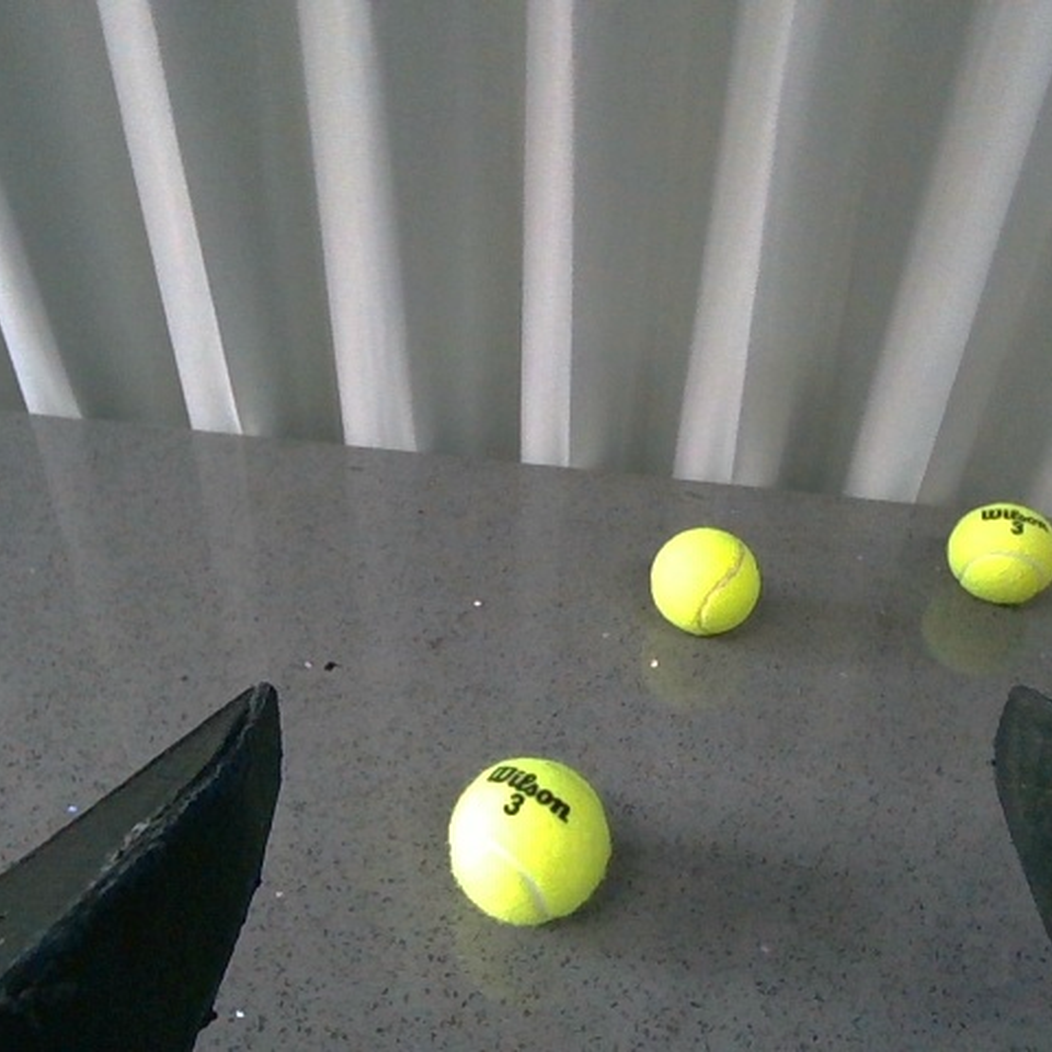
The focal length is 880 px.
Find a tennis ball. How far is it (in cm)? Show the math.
Position in the image: (529, 840)
Edge pixels: (470, 782), (588, 900)
Apparent span = √((588 - 470)² + (900 - 782)²) = 167 px
Physical span ≈ 6.7 cm
Distance = focal length · physical span / apparent span = 880 · 6.7 / 167 = 35.3 cm
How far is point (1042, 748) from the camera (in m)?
0.091
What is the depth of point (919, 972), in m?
0.362
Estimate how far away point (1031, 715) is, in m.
0.094
